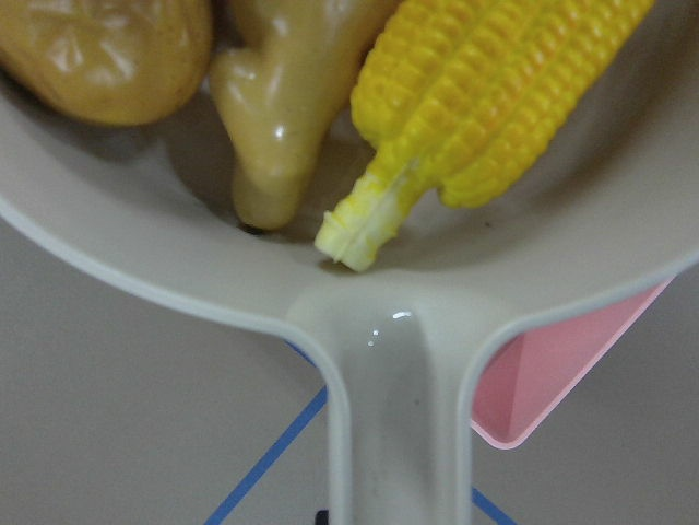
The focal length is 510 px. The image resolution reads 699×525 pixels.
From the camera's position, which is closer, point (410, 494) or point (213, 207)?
point (410, 494)

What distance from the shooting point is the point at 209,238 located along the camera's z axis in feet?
0.447

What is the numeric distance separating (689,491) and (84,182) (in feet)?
1.642

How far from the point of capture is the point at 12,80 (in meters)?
0.129

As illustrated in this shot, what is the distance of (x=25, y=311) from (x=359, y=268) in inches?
15.34

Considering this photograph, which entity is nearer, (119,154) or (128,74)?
(128,74)

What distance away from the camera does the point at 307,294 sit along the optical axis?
4.88 inches

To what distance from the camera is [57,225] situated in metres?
0.101

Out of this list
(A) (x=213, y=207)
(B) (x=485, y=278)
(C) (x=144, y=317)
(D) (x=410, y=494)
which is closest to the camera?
(D) (x=410, y=494)

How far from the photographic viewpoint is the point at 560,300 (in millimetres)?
113

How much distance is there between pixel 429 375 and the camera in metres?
0.115

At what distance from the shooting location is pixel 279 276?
130 millimetres

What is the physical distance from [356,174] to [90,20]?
0.080 m

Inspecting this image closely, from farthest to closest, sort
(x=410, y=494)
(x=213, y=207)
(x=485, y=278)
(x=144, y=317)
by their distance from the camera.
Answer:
(x=144, y=317), (x=213, y=207), (x=485, y=278), (x=410, y=494)

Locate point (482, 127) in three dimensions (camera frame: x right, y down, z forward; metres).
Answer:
(0.032, -0.033, 0.123)

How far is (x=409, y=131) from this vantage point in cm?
12.3

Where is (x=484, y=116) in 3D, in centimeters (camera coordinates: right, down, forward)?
(3.2, -3.6, 12.3)

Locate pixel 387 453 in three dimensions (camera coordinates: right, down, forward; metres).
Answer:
(0.008, 0.041, 0.111)

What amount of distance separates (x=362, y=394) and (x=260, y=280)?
37 mm

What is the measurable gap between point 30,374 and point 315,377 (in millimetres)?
235

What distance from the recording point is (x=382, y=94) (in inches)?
4.86

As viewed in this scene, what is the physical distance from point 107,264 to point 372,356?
0.198 feet

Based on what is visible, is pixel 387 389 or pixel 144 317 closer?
pixel 387 389
